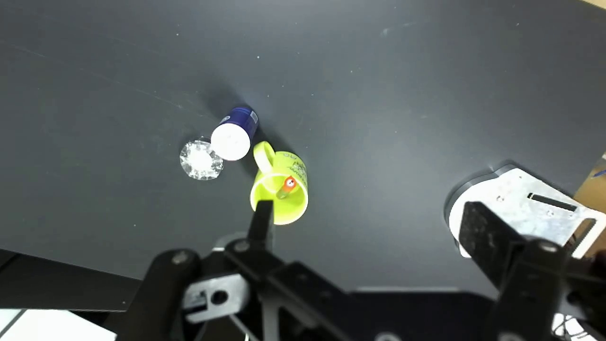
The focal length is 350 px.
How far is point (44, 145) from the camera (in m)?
0.58
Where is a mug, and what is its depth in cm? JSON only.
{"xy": [287, 163], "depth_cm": 54.7}
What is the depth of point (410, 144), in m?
0.59
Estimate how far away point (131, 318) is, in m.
0.08
